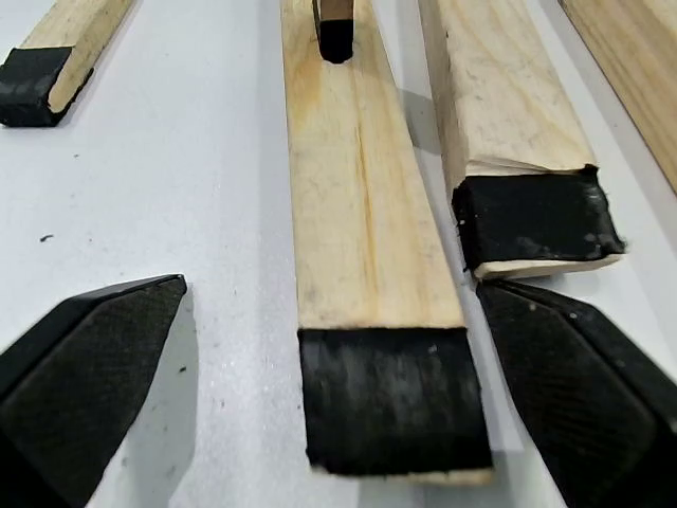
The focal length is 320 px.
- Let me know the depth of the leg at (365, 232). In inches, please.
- It's roughly 3.4 in from the lens.
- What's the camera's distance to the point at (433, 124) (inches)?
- Roughly 5.1 in.
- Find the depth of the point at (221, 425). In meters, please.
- Roughly 0.088 m from the viewpoint.
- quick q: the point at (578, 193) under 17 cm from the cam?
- Yes.
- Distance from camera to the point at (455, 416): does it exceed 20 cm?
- No.
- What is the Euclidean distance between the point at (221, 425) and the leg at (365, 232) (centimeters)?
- About 6.6 cm, straight-line.
